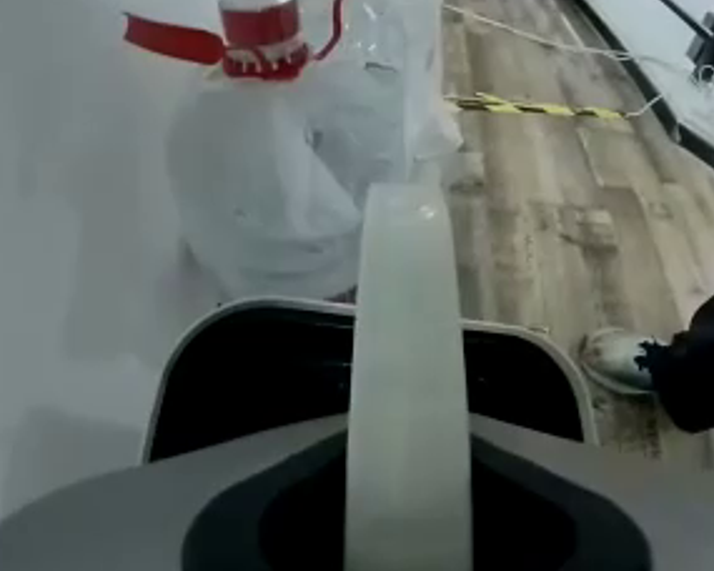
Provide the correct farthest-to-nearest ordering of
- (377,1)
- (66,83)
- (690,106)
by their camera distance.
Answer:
(690,106)
(377,1)
(66,83)

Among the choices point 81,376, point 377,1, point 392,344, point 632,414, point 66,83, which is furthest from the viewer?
point 632,414

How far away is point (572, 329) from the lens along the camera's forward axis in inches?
24.39

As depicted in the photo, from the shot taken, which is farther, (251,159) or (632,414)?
(632,414)

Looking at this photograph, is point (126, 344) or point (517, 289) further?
point (517, 289)

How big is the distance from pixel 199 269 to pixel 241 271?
0.581ft

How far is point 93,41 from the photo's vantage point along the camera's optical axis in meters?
0.24

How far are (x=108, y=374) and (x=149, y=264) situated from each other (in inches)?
4.71

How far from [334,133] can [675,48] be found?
1.51 m

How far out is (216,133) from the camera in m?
0.26

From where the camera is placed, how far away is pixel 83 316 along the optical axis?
29.5 centimetres

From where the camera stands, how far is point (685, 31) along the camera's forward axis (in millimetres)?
881

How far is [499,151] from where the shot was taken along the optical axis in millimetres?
832

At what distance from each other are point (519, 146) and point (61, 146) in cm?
90.4

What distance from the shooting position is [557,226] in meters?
0.72

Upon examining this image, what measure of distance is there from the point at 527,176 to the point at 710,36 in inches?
33.35

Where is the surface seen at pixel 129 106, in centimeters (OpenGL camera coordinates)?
(-21.9, 16.0, -30.7)

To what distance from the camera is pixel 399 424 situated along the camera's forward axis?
80 millimetres

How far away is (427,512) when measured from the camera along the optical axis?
7.2 cm

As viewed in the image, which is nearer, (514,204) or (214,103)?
(214,103)

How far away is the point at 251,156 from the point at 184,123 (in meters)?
0.08

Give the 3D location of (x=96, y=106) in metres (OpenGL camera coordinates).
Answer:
(-0.224, 0.142, -0.268)

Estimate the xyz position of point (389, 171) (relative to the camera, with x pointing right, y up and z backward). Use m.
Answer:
(0.029, 0.105, -0.334)
